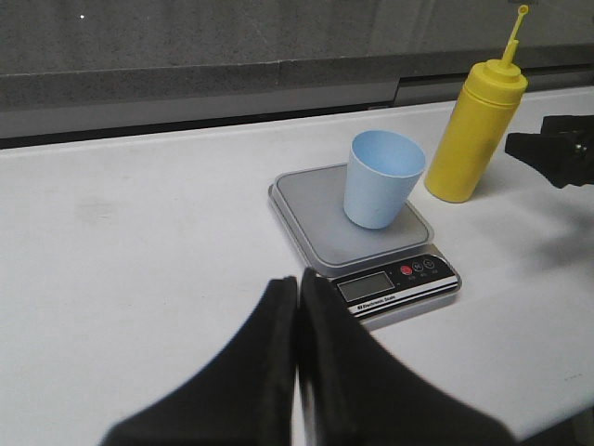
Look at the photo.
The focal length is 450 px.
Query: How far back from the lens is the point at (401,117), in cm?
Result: Roughly 73.3 centimeters from the viewpoint.
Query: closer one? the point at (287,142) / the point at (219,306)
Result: The point at (219,306) is the nearer one.
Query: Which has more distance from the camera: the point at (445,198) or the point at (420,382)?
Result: I'd go with the point at (445,198).
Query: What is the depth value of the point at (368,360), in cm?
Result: Somewhere near 7.9 centimeters.
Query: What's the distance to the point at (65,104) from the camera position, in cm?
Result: About 54.1 centimeters.
